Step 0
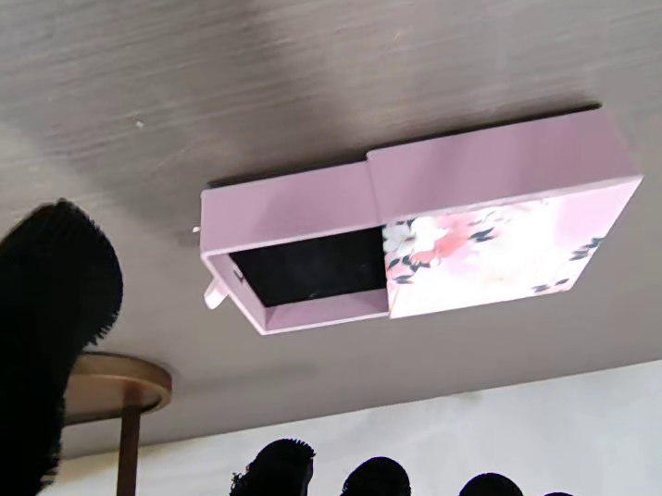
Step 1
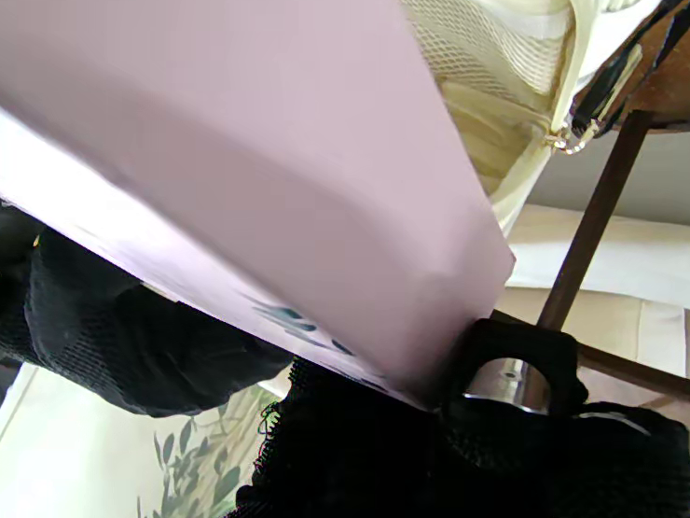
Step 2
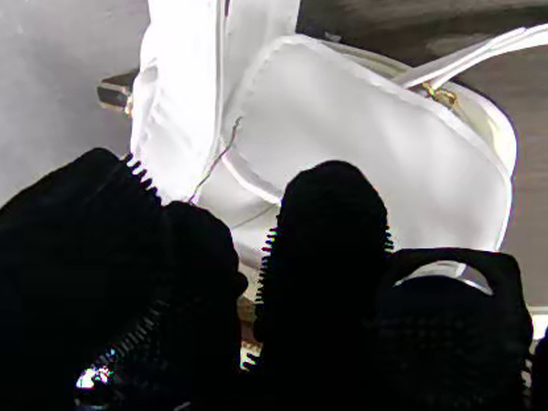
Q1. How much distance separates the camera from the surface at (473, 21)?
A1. ~8.0 inches

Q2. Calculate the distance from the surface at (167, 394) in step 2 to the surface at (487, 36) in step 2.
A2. ~5.8 inches

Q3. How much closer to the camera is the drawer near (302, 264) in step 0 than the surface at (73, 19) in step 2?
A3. 1.5 inches

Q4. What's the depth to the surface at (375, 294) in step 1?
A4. ~3.5 inches

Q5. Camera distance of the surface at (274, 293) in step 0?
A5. ~10.0 inches

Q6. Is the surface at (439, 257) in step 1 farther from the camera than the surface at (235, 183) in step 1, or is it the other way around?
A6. the surface at (439, 257) in step 1

